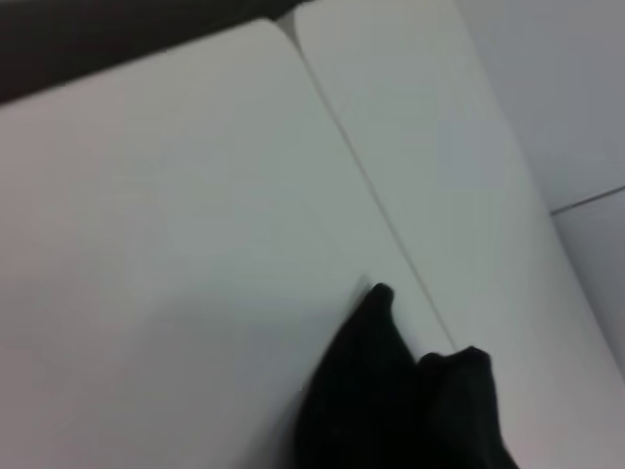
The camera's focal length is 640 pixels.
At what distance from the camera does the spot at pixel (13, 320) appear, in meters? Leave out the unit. 0.159
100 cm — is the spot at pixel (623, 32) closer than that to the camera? yes
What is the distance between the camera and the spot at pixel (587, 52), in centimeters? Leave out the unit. 82.9
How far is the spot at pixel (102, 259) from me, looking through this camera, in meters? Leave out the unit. 0.190
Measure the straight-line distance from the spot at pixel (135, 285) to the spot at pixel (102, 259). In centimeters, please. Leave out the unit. 1.4
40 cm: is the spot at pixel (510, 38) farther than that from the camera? yes
